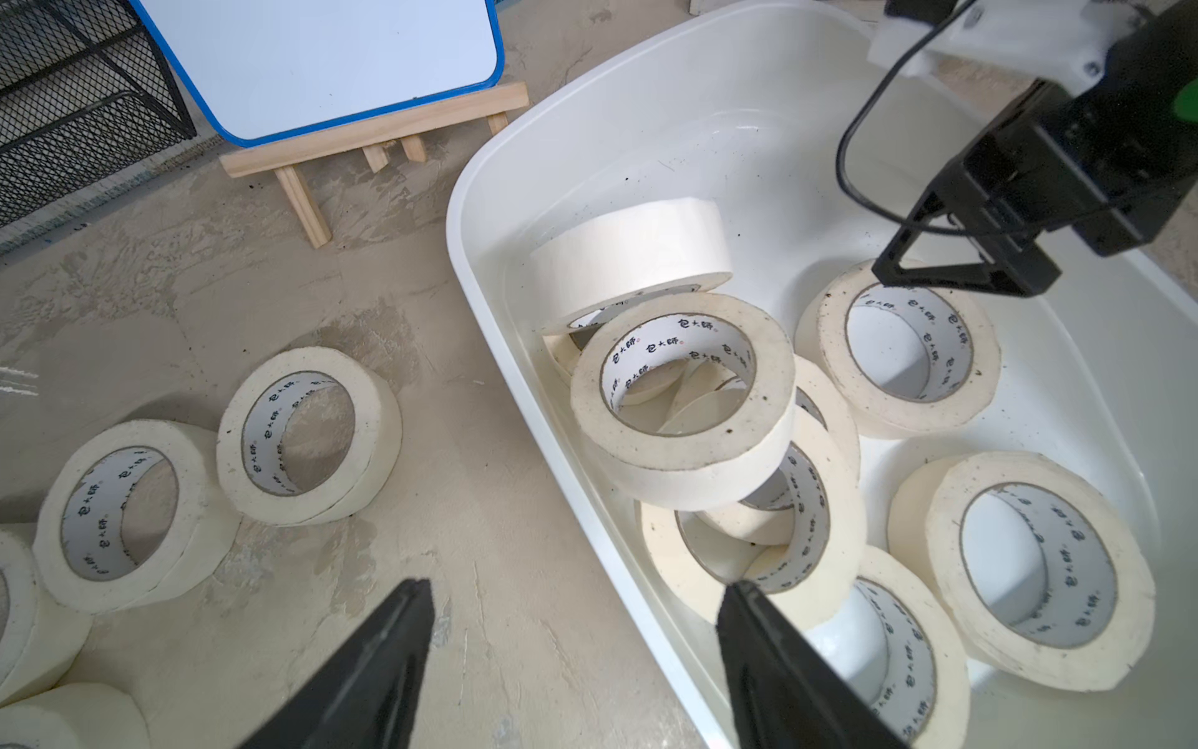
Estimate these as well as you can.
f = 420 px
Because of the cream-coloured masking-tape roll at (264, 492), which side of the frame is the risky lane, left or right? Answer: left
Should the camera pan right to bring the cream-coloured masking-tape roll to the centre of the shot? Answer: no
